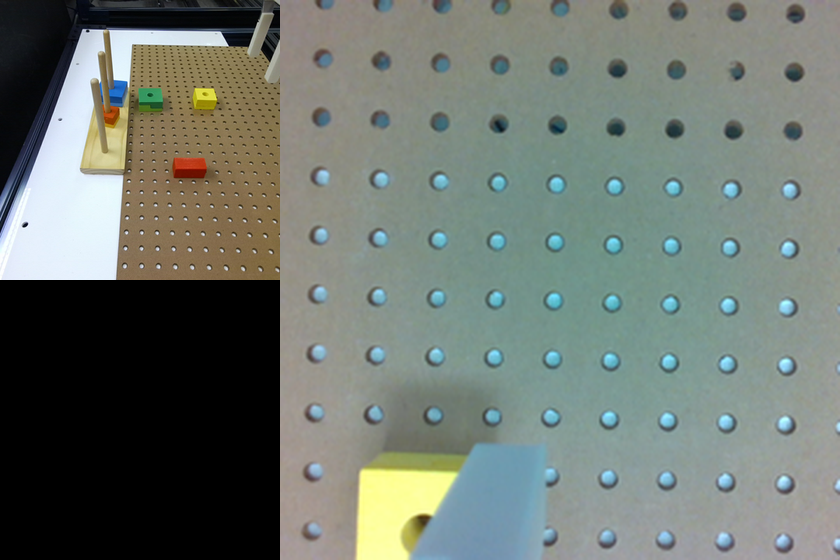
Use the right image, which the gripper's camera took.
Prompt: What's the distance from my viewpoint to the yellow block located at (397,509)? In cm, please.
Response: 28.1 cm

Prompt: How far is pixel (722,236) from where the picture was taken? In cm, please.
Response: 30.9 cm

Prompt: the depth at pixel (363,419)? In cm, please.
Response: 31.2 cm

Prompt: I'd like the distance from the camera to pixel (453,304). In cm, please.
Response: 31.1 cm

